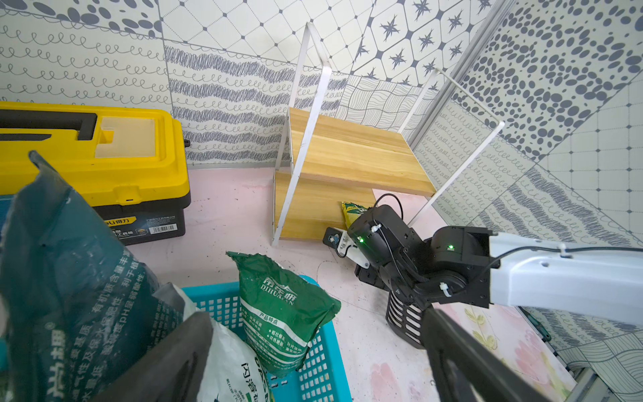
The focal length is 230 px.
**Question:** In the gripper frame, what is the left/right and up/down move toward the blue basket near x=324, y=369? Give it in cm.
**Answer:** 0.9 centimeters to the right; 24.8 centimeters down.

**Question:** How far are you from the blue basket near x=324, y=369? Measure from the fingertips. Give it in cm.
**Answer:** Approximately 27.3 centimeters.

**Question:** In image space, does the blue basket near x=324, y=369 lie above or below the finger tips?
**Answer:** Below.

